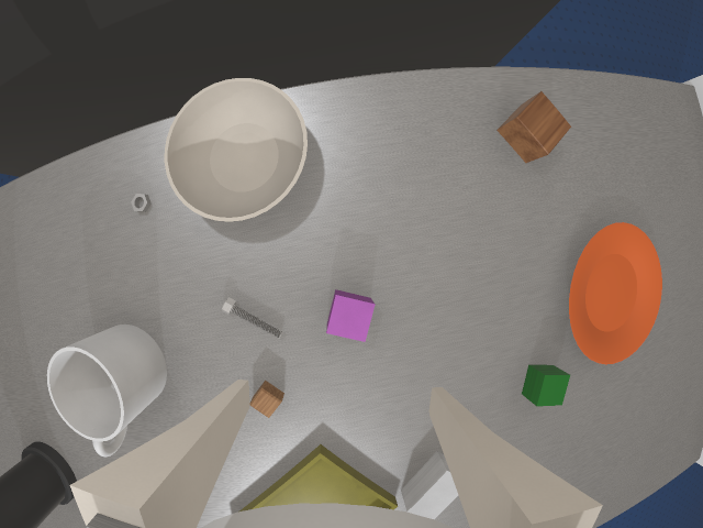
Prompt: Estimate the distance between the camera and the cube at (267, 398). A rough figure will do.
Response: The depth is 30 cm.

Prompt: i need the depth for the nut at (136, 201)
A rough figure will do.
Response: The camera is 29 cm from the nut at (136, 201).

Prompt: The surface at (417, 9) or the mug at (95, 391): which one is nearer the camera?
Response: Should be the mug at (95, 391).

